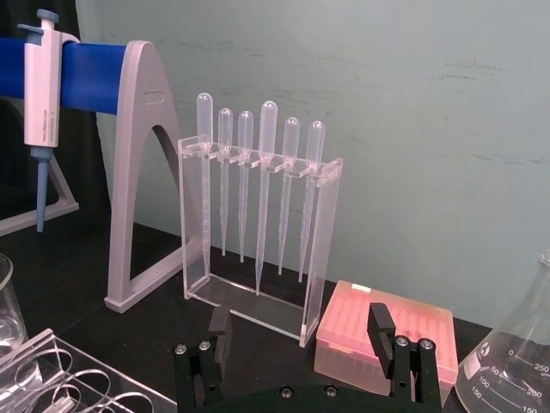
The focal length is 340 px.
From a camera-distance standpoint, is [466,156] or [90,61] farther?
[466,156]

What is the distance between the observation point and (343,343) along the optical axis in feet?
0.964

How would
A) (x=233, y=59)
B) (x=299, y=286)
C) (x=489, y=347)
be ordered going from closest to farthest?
(x=489, y=347) < (x=299, y=286) < (x=233, y=59)

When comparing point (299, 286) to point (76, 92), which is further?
point (299, 286)

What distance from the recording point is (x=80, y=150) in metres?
0.875

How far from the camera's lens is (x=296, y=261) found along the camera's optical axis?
82.7 cm

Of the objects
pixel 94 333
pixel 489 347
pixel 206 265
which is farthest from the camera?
pixel 206 265

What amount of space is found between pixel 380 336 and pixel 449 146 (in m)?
0.556

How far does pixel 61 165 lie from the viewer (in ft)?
2.834

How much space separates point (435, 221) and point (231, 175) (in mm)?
449

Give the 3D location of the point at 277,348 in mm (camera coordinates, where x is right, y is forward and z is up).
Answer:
(3, 342, -143)

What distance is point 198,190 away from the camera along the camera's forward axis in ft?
1.162

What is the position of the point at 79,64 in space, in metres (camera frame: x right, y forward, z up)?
(-0.207, 0.357, 0.151)

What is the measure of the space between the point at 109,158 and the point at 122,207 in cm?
65.3

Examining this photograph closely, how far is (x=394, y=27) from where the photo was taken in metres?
0.571

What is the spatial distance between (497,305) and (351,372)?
1.786 feet

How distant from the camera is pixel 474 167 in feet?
1.964

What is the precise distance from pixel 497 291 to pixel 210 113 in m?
0.665

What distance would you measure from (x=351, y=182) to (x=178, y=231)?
1.684ft

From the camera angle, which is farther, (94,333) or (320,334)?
(94,333)

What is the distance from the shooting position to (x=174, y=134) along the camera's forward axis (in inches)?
15.10

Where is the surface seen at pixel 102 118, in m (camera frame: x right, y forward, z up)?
(-0.444, 0.869, 0.229)

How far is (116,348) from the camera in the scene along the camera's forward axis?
331 millimetres
